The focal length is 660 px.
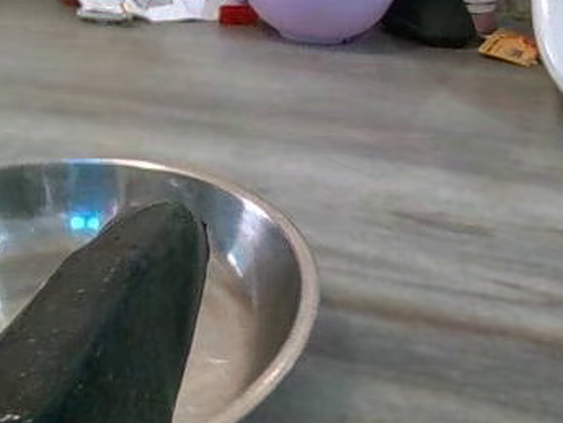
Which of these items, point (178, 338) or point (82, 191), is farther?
point (82, 191)

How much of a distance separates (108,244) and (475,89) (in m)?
0.43

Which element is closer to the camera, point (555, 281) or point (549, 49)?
point (555, 281)

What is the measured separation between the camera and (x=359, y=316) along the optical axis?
235 mm

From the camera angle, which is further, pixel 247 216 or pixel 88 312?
pixel 247 216

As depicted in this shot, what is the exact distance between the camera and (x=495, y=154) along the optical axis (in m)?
0.37

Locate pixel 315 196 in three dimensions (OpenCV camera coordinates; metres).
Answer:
(0.017, -0.007, 0.312)

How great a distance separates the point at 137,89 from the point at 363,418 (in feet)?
0.97

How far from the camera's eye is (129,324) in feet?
0.24

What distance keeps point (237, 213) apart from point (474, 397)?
0.10 metres

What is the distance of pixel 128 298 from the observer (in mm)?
74

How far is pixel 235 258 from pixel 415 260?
8.4 cm

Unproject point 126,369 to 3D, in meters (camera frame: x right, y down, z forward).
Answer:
(-0.016, 0.017, 0.073)

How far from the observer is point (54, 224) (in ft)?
0.80

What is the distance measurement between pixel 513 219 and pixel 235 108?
0.18 m

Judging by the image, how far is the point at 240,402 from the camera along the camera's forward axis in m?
0.15

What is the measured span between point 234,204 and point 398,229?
86 mm

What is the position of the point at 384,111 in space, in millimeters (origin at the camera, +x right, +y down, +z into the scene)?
(66, -64, 418)

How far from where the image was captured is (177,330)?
90mm

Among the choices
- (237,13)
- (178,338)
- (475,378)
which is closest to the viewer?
(178,338)

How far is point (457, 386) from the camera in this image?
0.21 metres

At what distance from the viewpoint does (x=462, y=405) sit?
199mm

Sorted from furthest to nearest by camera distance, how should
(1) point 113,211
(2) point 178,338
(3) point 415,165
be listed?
(3) point 415,165 > (1) point 113,211 > (2) point 178,338
